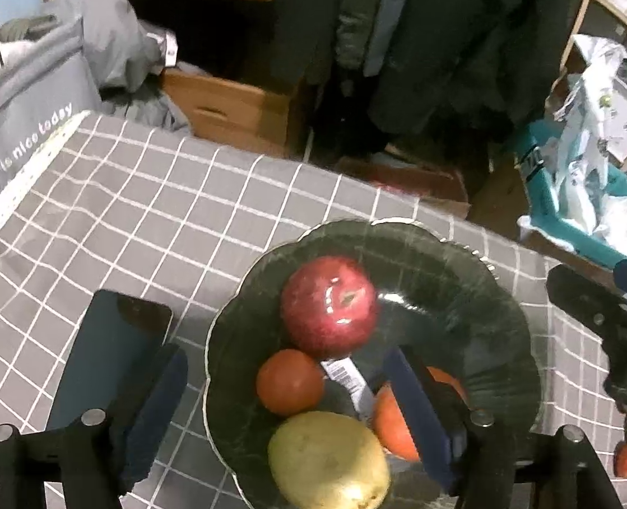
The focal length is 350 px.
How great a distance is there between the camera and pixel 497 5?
0.314m

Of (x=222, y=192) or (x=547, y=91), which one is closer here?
(x=222, y=192)

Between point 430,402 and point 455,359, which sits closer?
point 430,402

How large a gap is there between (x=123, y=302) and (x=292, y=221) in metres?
0.164

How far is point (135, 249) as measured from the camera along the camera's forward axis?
0.279 m

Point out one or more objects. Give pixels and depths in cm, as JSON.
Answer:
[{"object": "worktop", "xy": [154, 222], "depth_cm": 29.5}]

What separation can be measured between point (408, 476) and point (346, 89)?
548 millimetres

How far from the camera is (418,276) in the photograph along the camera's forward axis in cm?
28.8

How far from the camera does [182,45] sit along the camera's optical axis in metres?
0.718

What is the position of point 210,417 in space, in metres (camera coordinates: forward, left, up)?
(0.185, 0.061, -0.099)

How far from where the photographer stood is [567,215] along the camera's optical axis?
1.604ft

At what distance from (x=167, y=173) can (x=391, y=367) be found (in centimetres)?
29.4

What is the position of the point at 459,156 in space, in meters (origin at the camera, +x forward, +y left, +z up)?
(0.797, -0.374, 0.248)

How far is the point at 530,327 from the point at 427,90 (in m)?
0.344

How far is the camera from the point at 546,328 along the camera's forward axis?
27.1 centimetres

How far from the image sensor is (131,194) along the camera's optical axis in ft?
0.992

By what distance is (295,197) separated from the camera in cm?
31.8

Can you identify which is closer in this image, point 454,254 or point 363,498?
point 363,498
